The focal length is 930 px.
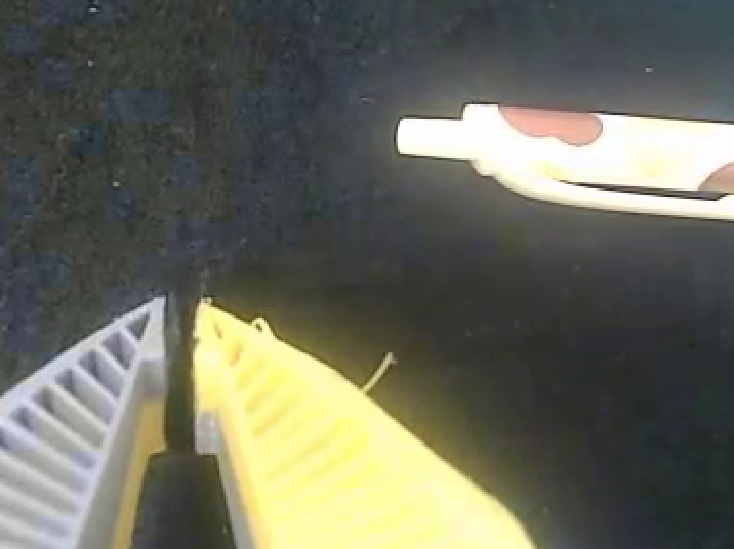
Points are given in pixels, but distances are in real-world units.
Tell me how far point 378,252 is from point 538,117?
0.104ft

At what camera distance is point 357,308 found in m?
0.145

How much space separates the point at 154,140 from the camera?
142 mm

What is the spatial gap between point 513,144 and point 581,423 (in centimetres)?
4.4

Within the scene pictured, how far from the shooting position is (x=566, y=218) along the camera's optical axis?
15.0 centimetres

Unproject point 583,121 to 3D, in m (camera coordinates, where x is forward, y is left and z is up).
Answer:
(0.142, -0.032, 0.023)

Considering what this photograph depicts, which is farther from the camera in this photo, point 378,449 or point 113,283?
point 113,283

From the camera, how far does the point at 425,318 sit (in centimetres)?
14.7

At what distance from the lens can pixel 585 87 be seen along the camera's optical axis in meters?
0.151

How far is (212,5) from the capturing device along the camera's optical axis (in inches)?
5.67

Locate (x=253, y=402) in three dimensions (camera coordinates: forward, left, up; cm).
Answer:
(11.1, 1.3, -1.5)

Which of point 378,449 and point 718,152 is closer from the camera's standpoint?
point 378,449

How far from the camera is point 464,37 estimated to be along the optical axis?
149 mm

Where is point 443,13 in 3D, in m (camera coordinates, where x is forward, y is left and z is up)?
(0.148, -0.012, 0.042)

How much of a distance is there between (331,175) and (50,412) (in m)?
0.059

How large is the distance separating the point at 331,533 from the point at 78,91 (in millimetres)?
84

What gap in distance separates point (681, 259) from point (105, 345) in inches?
3.53

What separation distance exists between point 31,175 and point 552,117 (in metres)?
0.080

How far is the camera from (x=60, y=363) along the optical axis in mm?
112

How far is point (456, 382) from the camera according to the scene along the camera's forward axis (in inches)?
5.78

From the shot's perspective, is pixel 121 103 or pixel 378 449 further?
pixel 121 103
